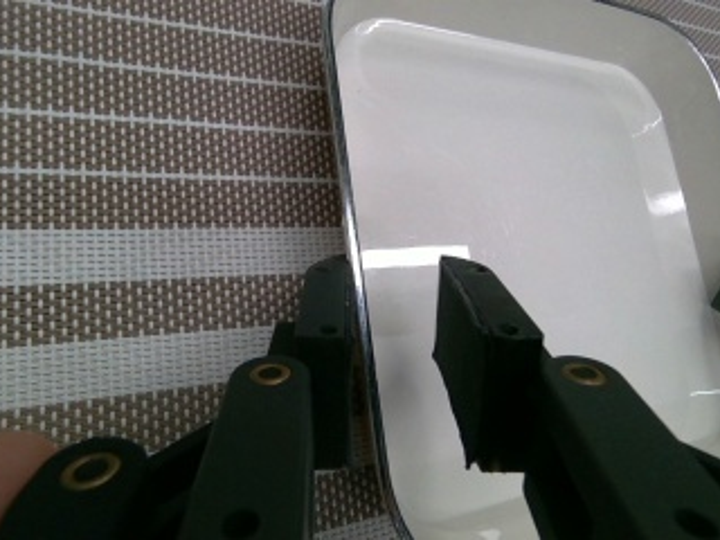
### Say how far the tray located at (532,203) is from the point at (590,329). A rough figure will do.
0.04 m.

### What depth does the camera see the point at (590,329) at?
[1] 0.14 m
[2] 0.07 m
[1]

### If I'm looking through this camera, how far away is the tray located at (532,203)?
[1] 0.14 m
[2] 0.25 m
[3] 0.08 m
[1]

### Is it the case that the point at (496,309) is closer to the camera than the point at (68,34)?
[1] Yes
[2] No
[1]

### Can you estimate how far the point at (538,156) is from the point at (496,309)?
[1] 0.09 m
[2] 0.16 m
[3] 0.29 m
[1]

